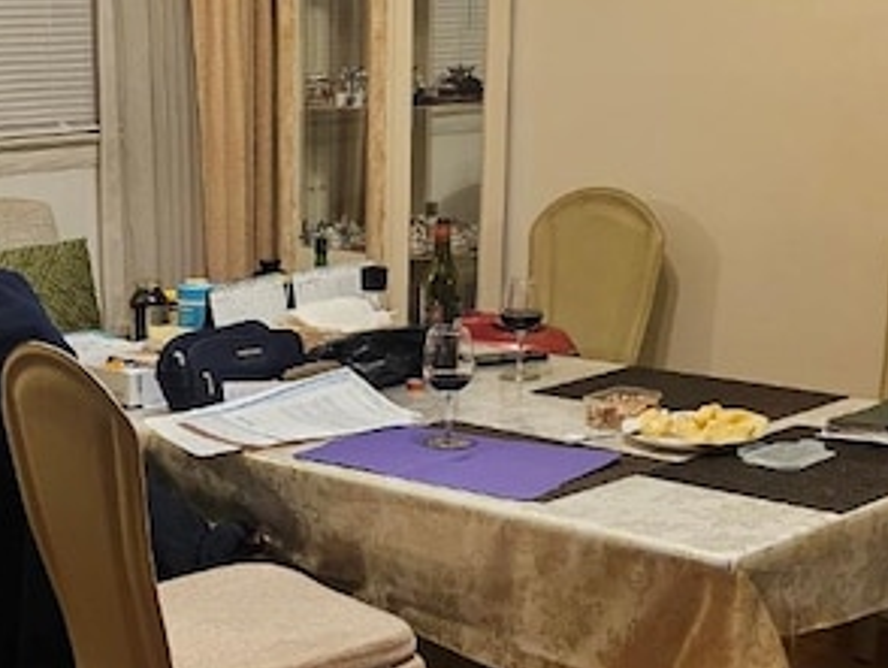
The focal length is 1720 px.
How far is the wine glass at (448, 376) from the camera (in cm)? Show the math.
Opposite edges: (449, 320), (449, 449)
Actual size ≈ 21.7 cm
Apparent size = 449 − 320 = 129 px
Distance = focal length × actual size / apparent size = 1720 × 21.7 / 129 = 289.3 cm
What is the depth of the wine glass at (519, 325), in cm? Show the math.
Opposite edges: (529, 290), (514, 378)
Actual size ≈ 17.1 cm
Apparent size = √((529 − 514)² + (378 − 290)²) = 89 px
Distance = focal length × actual size / apparent size = 1720 × 17.1 / 89 = 330.5 cm
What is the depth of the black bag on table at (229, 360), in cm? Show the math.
Opposite edges: (156, 382), (302, 339)
Actual size ≈ 27.1 cm
Apparent size = √((302 − 156)² + (382 − 339)²) = 152 px
Distance = focal length × actual size / apparent size = 1720 × 27.1 / 152 = 306.7 cm
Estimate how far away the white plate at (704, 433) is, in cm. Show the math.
Opposite edges: (621, 433), (769, 425)
Actual size ≈ 23.1 cm
Apparent size = √((769 − 621)² + (433 − 425)²) = 148 px
Distance = focal length × actual size / apparent size = 1720 × 23.1 / 148 = 268.5 cm
